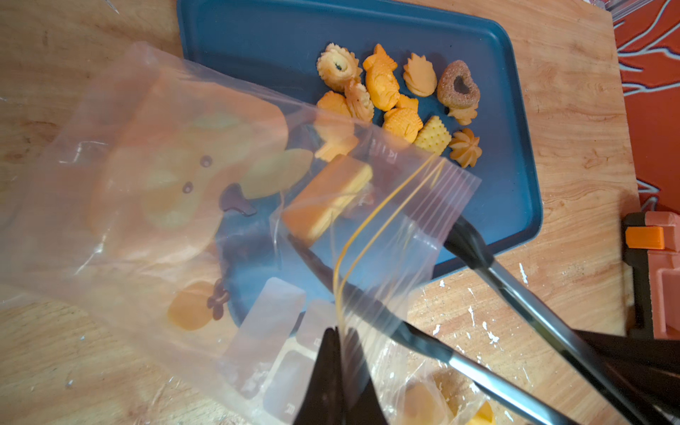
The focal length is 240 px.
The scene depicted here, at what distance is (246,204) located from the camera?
17.4 centimetres

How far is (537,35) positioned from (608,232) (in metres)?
0.331

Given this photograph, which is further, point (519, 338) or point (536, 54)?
point (536, 54)

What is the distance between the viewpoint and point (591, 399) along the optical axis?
34.6cm

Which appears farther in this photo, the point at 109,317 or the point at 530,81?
the point at 530,81

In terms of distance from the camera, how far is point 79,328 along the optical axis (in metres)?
0.146

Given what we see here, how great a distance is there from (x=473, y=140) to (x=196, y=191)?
10.93 inches

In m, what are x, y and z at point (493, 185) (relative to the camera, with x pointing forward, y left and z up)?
(0.295, -0.185, 0.024)

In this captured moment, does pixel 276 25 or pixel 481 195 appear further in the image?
pixel 481 195

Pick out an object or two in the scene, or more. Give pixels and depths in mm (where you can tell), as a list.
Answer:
- clear resealable plastic bag [165,176]
- dark blue rectangular tray [258,48]: 197 mm

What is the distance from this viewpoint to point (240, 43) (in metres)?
0.193

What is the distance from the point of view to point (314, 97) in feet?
0.696

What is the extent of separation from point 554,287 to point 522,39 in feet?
1.119

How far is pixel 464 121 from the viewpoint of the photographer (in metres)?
0.265

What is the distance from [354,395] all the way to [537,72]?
0.479 meters

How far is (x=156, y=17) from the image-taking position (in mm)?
174

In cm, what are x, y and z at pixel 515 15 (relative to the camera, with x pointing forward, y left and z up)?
(35.2, -25.4, 26.3)

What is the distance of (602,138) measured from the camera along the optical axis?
42.4 cm
